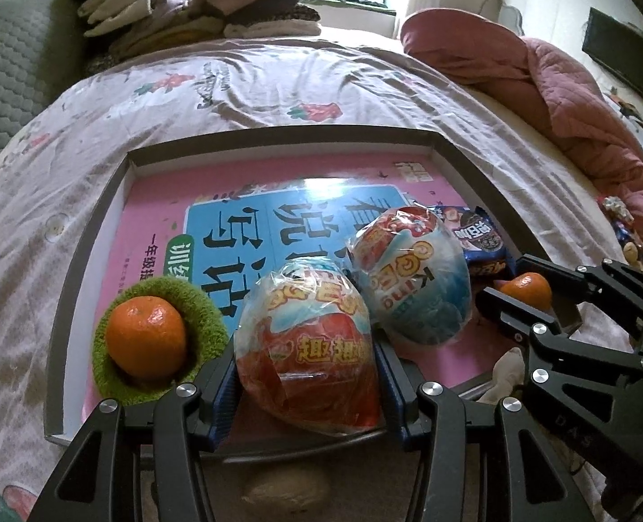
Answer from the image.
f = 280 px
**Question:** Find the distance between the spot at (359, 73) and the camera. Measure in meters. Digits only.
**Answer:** 0.415

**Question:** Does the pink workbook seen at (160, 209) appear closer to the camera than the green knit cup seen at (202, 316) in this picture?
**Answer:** No.

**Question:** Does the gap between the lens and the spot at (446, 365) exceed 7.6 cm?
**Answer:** Yes.

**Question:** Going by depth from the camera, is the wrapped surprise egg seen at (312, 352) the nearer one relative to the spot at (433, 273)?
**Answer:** Yes.

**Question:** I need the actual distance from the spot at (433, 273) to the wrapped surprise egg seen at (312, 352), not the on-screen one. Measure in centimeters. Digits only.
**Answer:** 5.8

